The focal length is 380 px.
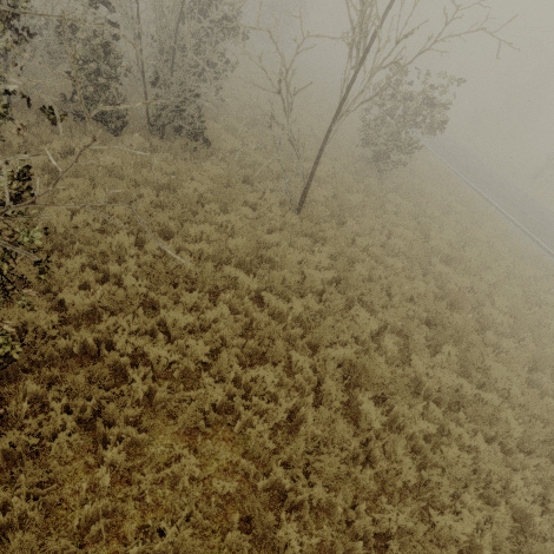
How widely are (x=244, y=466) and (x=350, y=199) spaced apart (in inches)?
418

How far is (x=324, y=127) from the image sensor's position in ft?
70.5

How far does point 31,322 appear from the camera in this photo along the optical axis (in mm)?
5502

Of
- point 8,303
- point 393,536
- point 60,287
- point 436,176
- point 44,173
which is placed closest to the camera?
point 393,536

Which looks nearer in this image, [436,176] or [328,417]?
[328,417]

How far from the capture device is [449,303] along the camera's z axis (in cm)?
1037

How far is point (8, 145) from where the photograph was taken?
9.33 meters

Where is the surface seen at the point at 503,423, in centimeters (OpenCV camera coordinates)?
(439, 284, 703)

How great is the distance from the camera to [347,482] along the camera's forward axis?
5.51 metres

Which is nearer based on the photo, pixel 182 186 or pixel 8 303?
pixel 8 303

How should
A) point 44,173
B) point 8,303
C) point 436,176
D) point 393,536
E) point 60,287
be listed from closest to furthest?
point 393,536, point 8,303, point 60,287, point 44,173, point 436,176

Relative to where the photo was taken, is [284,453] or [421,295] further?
[421,295]

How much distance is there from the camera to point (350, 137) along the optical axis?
71.6ft

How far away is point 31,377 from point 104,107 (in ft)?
14.0

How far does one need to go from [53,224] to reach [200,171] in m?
5.10

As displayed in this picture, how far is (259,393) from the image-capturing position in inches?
243

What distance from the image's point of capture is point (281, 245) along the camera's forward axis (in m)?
10.1

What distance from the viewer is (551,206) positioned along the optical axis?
88.8 ft

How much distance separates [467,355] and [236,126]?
12833 millimetres

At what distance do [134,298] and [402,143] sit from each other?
48.2ft

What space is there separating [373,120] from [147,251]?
559 inches

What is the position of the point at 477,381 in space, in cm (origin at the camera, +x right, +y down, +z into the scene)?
(447, 232, 815)
